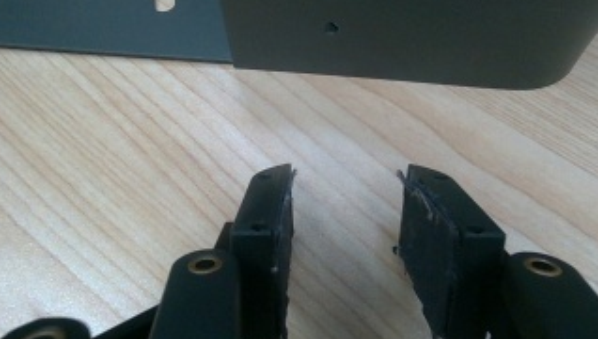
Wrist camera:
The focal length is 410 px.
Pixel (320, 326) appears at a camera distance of 10.0 centimetres.
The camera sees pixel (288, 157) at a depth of 12.4 centimetres.
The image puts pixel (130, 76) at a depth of 14.2 centimetres.
